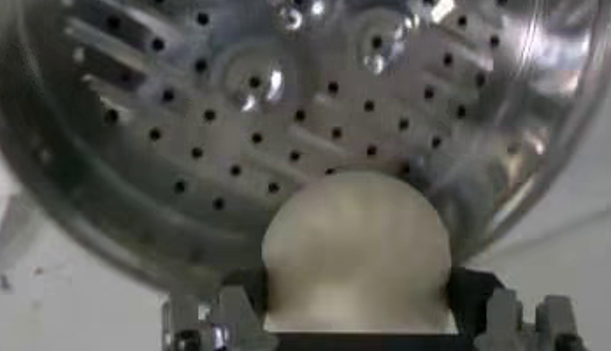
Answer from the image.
Please tell me the depth of the spot at pixel (474, 148) as seen from the camera. In mm, please. Return JSON. -> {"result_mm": 306}
Can you tell if the spot at pixel (67, 164) is more than 100 mm away from the camera? Return JSON. -> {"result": true}
what is distance of the perforated tray seen at (292, 11) to the camera
In mm, please. Return JSON. -> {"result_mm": 287}
